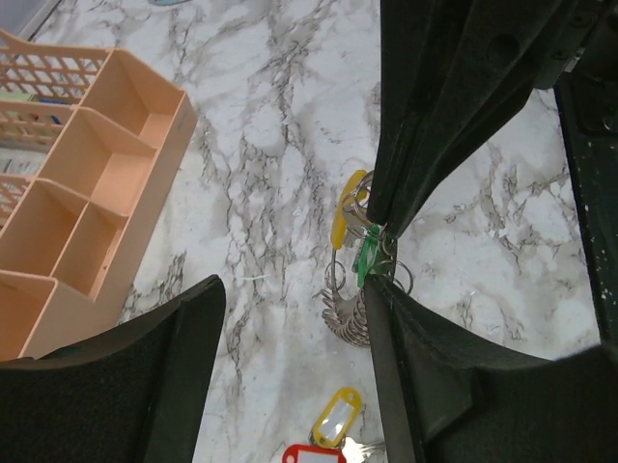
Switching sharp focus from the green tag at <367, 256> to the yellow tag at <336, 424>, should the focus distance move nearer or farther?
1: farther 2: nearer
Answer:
1
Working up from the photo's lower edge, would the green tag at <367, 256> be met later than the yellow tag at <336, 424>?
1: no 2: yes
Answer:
2
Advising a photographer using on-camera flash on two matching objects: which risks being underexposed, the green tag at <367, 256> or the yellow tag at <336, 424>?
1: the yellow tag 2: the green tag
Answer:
1
